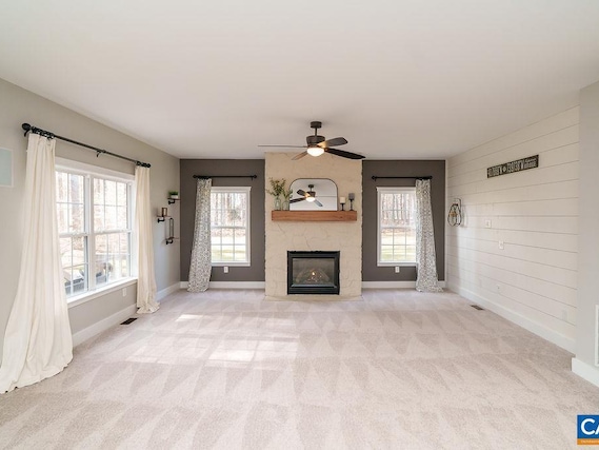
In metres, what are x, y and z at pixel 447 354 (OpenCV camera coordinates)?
(1.67, 1.45, 3.62)

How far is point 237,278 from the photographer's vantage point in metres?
7.20

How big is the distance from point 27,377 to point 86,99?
2.82 m

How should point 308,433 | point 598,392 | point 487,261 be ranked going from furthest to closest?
point 487,261 → point 598,392 → point 308,433

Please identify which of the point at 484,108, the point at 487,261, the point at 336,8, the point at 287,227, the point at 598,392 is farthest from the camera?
the point at 287,227

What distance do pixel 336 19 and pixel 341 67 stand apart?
678mm

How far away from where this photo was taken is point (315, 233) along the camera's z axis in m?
6.35

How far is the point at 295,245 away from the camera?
6352 millimetres

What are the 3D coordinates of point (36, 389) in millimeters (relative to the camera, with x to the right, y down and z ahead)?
(-2343, 1466, 3035)

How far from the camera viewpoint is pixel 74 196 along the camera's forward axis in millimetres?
4221

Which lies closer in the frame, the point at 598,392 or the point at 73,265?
the point at 598,392

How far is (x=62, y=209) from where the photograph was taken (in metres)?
4.05

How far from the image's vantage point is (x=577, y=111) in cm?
356

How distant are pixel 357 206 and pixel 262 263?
2.43 m

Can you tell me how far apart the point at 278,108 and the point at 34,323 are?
3306 mm

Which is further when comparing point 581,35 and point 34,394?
point 34,394

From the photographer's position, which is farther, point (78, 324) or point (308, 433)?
point (78, 324)

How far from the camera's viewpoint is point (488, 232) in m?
5.35

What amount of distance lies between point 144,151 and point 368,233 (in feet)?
15.2

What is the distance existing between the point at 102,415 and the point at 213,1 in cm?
304

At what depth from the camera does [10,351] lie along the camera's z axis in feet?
10.2

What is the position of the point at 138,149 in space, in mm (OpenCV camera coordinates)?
(-2624, -1240, 5493)

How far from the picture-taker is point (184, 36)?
7.64 feet
